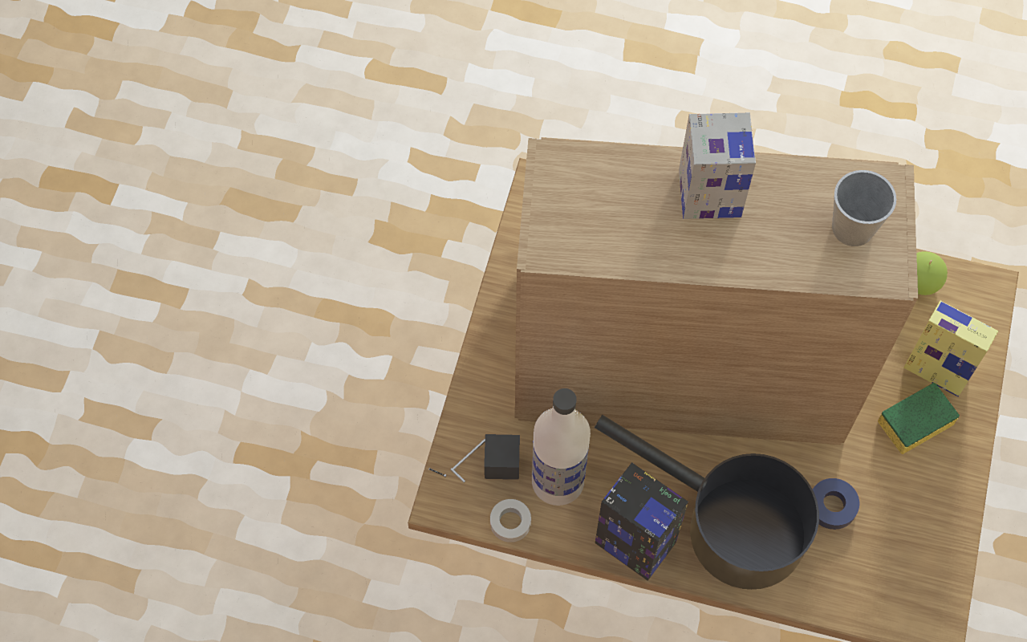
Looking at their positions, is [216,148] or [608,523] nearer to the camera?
[608,523]

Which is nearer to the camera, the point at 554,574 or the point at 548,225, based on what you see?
the point at 548,225

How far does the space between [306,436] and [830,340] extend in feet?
4.264

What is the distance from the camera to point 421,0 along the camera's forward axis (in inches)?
138.53

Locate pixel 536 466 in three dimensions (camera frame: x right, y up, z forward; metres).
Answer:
(0.032, -0.201, 2.248)

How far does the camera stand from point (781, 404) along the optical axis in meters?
2.263

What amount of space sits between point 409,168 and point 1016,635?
147.7 cm

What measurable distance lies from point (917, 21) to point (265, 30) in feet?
4.589

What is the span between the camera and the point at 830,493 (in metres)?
2.337

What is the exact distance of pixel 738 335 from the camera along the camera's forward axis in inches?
81.67

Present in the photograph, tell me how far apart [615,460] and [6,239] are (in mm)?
1512

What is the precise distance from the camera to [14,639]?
114.45 inches

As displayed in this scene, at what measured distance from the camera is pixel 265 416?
3095 mm

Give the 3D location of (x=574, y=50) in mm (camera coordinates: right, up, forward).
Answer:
(129, 575, 3463)

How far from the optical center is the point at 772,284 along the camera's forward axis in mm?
1960

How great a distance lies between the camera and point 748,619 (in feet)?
9.608

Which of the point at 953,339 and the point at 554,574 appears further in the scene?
the point at 554,574

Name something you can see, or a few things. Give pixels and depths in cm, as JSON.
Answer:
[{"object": "cup", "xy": [861, 206], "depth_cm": 199.1}]
